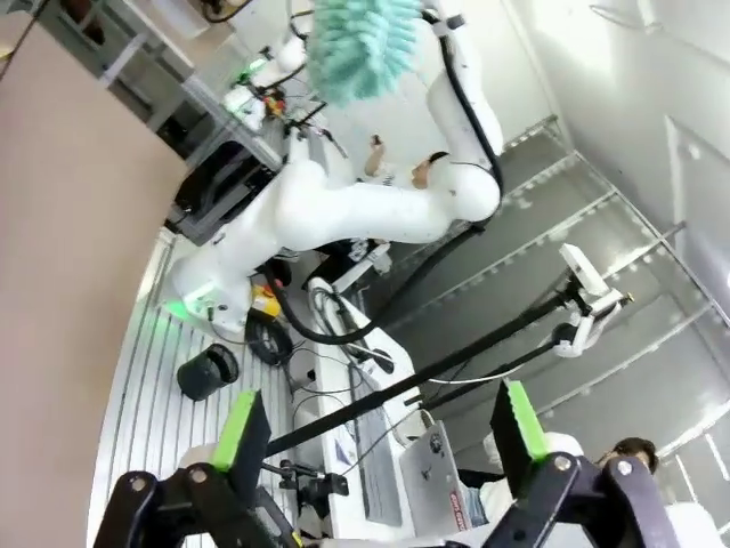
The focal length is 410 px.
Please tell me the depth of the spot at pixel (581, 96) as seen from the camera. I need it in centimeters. 246.6
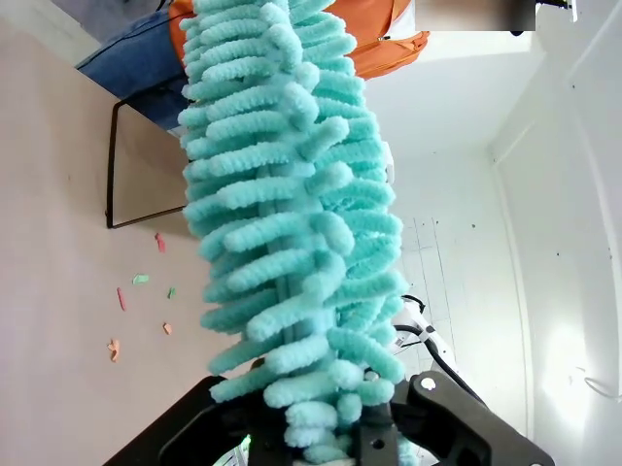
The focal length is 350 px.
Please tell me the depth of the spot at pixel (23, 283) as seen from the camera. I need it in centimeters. 28.3
